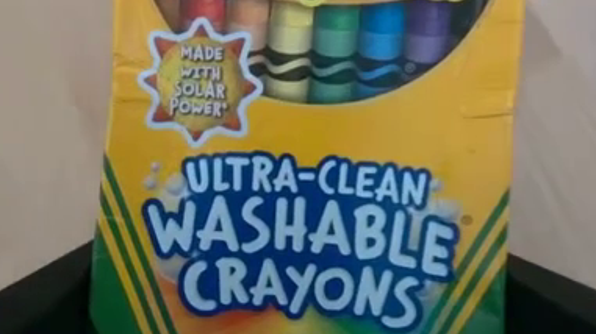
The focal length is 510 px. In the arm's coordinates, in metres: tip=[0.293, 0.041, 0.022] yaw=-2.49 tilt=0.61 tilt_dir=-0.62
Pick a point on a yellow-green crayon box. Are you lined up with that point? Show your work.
Yellow-green crayon box: pixel (307, 178)
Spot straight below the gripper: (276, 250)
Error right in the image ≈ 0.008 m
Error up in the image ≈ 0.009 m
Image right, in the arm's axes = (cos(yaw), sin(yaw)) = (cos(-2.49), sin(-2.49)) = (-0.795, -0.606)
Image up, in the arm's axes = (-sin(yaw), cos(yaw)) = (0.606, -0.795)
Move = error right * image right + error up * image up = 0.008 * (-0.795, -0.606) + 0.009 * (0.606, -0.795) = (-0.001, -0.012) m
New position = tip + move = (0.293, 0.041) + (-0.001, -0.012) = (0.292, 0.029) m
Distance to move = sqrt((-0.001)^2 + (-0.012)^2) = 0.012 m
Lined up (within 0.02 m)? 0.012 < 0.02, so yes
